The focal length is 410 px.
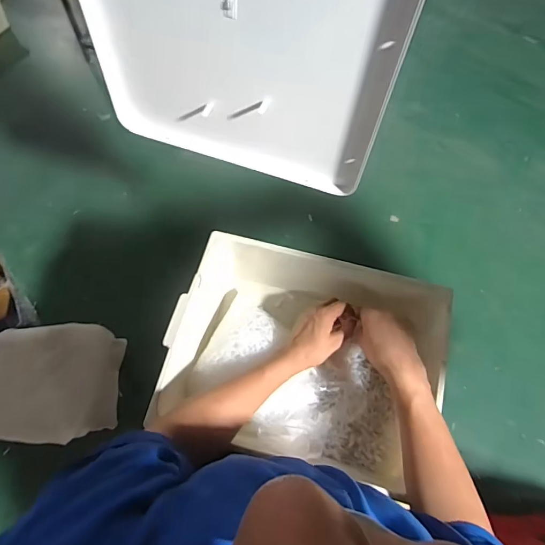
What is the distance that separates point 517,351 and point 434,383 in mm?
770

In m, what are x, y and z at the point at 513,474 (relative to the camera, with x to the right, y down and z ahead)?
(0.600, 0.503, 1.036)

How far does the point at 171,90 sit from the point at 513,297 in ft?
3.505

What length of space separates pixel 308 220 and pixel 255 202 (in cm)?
18.1

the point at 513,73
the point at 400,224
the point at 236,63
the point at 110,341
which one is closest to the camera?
the point at 236,63

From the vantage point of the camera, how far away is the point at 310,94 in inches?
22.87

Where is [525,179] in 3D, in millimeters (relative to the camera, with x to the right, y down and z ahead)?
(840, -308, 1369)

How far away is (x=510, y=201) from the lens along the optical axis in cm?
134.1

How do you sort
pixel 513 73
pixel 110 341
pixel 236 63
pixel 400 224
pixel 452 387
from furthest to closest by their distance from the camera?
pixel 513 73 → pixel 400 224 → pixel 452 387 → pixel 110 341 → pixel 236 63

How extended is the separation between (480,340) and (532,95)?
1075 millimetres

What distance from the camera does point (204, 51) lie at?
55.5 centimetres

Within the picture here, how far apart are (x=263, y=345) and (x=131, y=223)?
852mm

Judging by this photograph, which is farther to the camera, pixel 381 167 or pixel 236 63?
pixel 381 167

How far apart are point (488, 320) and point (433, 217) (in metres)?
0.332

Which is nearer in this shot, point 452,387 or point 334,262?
point 334,262

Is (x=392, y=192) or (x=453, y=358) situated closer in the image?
(x=453, y=358)

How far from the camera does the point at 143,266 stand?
1309 mm

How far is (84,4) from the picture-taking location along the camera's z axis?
0.474 metres

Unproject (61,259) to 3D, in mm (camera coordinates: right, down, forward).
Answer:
(-630, -39, 1240)

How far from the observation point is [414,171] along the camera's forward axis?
1.260 meters

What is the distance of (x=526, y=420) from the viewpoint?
1.093 metres

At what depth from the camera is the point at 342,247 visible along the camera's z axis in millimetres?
1368

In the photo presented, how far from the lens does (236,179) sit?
1333 millimetres
